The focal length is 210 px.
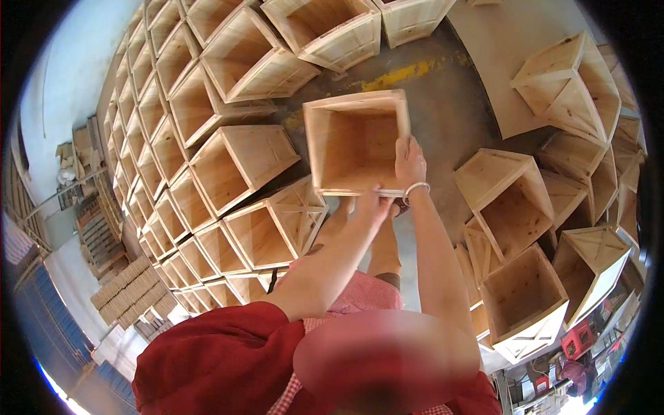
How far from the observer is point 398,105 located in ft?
1.354

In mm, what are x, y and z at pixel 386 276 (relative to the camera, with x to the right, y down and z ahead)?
(170, 191, 586)

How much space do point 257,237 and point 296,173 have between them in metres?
0.390

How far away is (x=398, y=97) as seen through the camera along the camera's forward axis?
40.1 cm

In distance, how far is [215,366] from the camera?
11.0 cm

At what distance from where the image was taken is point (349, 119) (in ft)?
2.492

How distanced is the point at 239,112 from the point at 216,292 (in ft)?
3.233

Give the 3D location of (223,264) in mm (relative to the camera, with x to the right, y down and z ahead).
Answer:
(-538, 274, 980)

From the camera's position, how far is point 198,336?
0.418 ft

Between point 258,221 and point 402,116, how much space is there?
70.2cm

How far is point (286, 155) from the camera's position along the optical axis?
915 mm

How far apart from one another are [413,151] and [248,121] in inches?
26.73

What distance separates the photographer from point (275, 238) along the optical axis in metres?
0.930

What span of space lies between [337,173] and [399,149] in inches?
9.76

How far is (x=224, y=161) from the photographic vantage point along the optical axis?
837 mm

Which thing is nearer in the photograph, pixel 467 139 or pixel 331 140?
pixel 331 140

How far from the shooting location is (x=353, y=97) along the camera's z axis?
452 mm

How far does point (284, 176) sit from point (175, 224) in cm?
70.9

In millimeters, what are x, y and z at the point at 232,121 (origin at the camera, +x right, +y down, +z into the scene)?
(-363, -340, 697)
